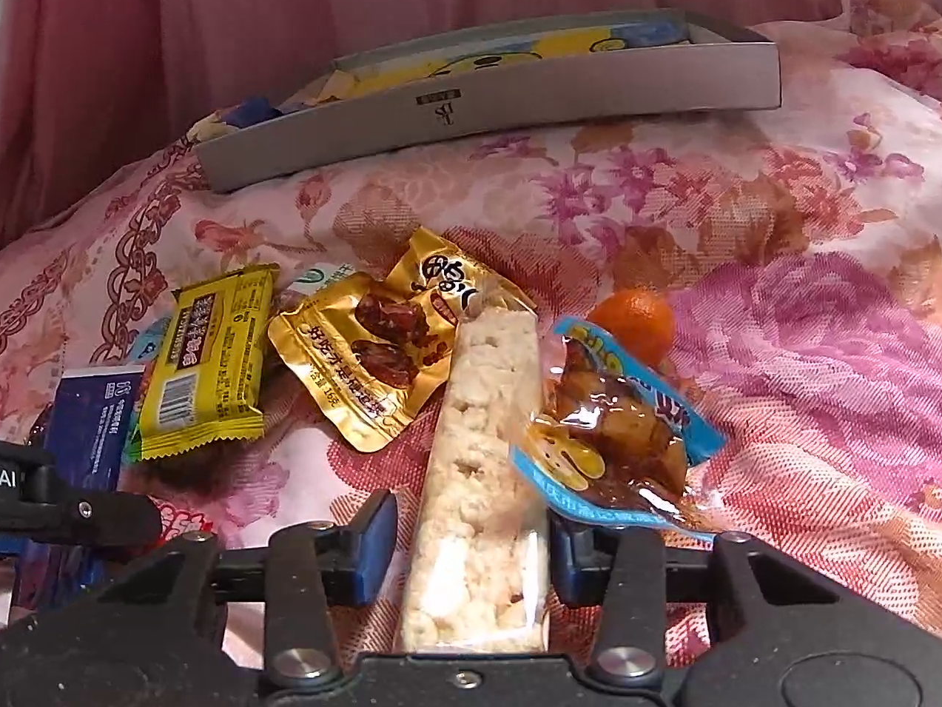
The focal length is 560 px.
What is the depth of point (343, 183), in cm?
27.5
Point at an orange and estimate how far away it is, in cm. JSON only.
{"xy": [633, 320], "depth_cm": 19.5}
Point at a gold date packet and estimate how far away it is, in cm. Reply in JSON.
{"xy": [362, 357], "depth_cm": 20.3}
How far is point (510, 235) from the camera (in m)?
0.242
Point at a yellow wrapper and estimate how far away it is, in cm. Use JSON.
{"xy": [206, 364], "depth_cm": 20.3}
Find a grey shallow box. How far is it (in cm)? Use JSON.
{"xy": [496, 112], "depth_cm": 26.4}
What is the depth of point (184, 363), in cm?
20.6
